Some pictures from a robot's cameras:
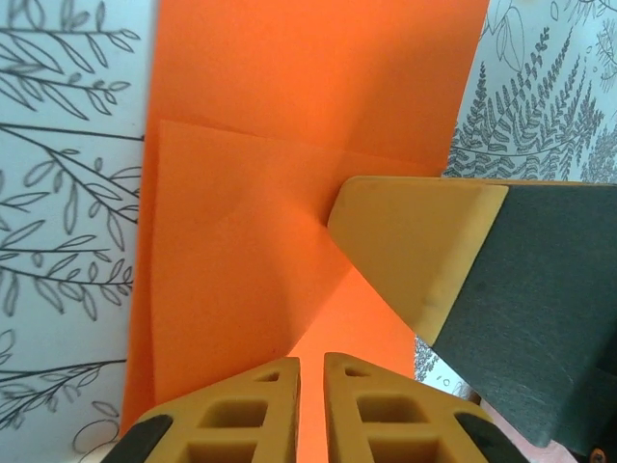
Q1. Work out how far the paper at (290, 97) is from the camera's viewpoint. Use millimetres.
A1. 84

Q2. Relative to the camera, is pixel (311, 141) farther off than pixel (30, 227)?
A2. Yes

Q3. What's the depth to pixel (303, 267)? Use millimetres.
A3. 101

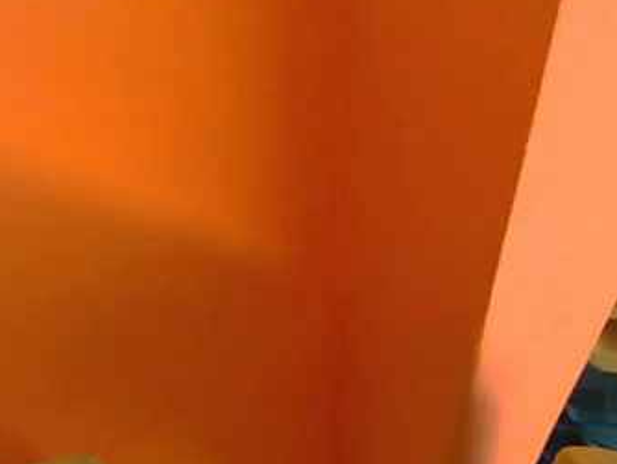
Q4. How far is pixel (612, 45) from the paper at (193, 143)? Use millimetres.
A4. 53

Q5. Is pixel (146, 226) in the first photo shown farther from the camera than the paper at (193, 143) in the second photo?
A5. No

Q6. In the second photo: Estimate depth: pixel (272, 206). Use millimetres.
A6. 100

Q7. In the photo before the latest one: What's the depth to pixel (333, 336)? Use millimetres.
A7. 118

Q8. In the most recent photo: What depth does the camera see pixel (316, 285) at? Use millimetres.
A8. 103

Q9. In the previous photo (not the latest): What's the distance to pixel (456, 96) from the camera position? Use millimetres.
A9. 122

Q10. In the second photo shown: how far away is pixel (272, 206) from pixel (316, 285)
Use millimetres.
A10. 13

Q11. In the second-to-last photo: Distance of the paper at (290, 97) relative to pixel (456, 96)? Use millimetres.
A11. 66

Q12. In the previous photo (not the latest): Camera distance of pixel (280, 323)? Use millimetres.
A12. 101

